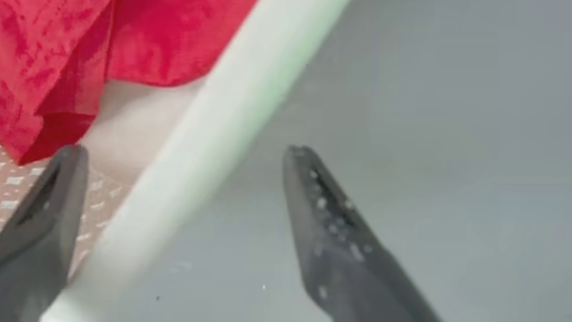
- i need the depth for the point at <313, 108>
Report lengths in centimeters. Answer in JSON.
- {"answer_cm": 24.7}
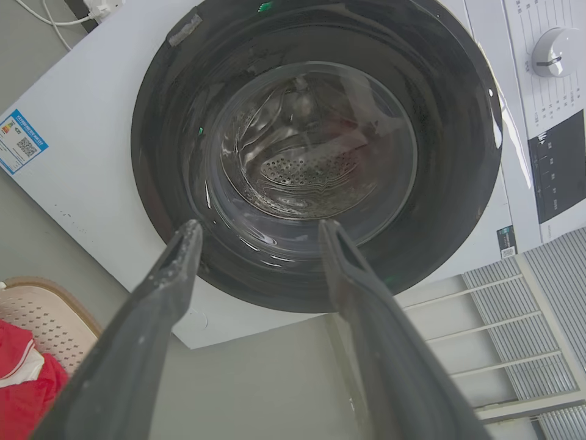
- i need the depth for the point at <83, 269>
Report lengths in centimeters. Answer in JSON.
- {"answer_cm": 56.5}
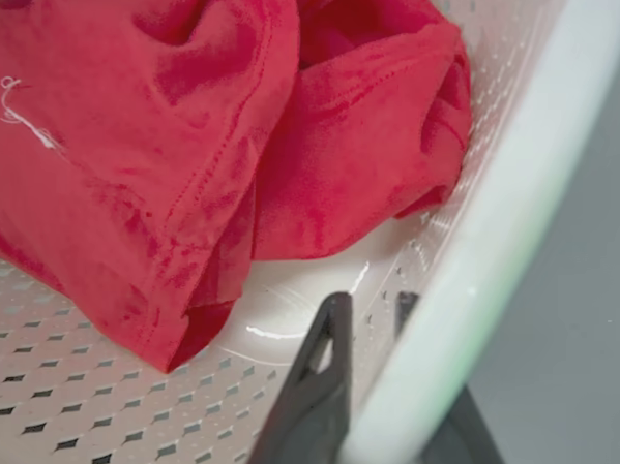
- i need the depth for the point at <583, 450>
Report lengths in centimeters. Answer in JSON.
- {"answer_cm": 36.1}
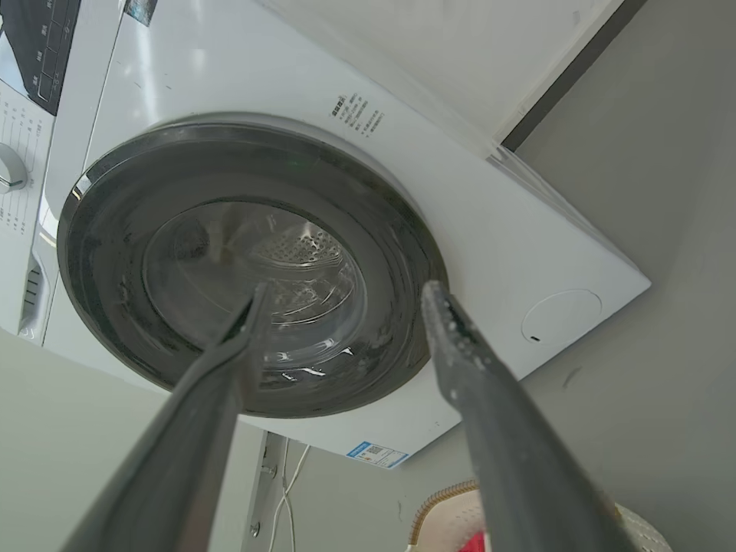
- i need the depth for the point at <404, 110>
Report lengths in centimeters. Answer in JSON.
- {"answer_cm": 38.1}
